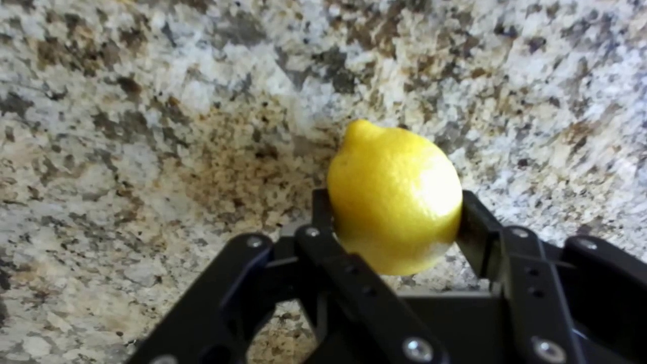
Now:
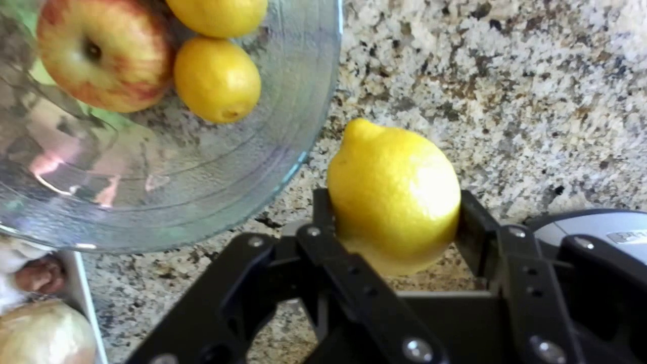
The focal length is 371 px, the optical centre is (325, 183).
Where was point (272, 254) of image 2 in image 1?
on the gripper
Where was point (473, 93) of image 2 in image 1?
[391, 42]
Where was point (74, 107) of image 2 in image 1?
out of view
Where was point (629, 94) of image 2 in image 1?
out of view
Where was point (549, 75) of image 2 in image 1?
[542, 42]
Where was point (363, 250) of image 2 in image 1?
moved
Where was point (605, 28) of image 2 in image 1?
out of view
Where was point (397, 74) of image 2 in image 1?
out of view
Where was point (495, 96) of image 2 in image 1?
[433, 60]
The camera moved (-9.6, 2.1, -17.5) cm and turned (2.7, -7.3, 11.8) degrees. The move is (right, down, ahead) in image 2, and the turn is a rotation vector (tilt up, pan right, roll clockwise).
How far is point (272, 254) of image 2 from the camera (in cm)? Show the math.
Same point in image 1: it moves with the camera, so can't triangulate
Estimated depth ≈ 11.7 cm
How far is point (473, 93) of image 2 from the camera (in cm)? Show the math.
Same point in image 1: (391, 42)
Lens distortion: small
Without the rotation = (391, 42) rotated by (-2.7, 7.3, -11.8) degrees = (410, 43)
Disparity in x = 410 - 473 = -63 px
Pixels from centre = 410 - 325 = 85 px
Depth = (focal length × move right - pixels from centre × move ahead) / disparity = (371 × (-9.6) - 85 × (-17.5)) / (-63) = (-3561.6 - (-1487.5)) / (-63) = -2074.1 / (-63) = 32.9 cm
